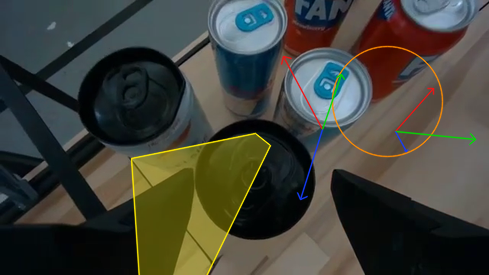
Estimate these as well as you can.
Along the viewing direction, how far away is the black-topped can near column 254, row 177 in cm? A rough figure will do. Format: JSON {"result_cm": 11}
